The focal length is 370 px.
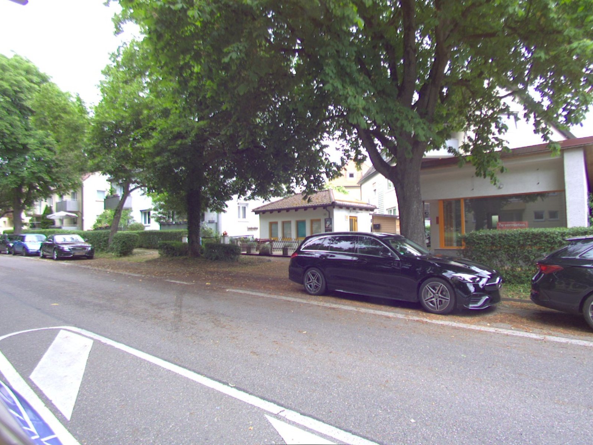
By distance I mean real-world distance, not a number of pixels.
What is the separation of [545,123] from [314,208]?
575 inches

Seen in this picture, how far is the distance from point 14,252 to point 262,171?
19.2 metres

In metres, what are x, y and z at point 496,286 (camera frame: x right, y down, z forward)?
(3.55, 1.09, 6.41)

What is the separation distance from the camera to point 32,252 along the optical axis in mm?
23887

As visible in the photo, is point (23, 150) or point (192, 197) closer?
point (192, 197)

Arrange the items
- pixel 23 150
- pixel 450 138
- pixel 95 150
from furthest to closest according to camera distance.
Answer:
pixel 23 150, pixel 95 150, pixel 450 138

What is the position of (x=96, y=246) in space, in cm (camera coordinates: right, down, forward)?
(-1248, 146, 2366)

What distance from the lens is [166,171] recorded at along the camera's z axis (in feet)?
43.3

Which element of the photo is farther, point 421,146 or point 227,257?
point 227,257

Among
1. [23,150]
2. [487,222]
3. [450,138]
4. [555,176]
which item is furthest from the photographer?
[23,150]

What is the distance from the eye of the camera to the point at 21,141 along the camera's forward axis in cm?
3135

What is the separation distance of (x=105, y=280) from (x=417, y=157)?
390 inches

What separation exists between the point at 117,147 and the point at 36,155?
22.9 meters

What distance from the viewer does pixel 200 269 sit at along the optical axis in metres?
14.9

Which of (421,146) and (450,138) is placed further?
(421,146)

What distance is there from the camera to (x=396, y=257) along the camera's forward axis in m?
7.08

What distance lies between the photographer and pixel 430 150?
35.9ft

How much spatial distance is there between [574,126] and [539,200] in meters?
9.48

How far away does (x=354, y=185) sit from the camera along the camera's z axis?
48.7 meters

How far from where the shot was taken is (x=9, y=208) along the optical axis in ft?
123

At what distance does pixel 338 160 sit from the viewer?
15.6 metres

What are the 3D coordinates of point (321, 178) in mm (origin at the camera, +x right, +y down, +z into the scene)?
(1192, -1981, 16977)

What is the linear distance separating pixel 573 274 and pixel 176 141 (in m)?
10.9
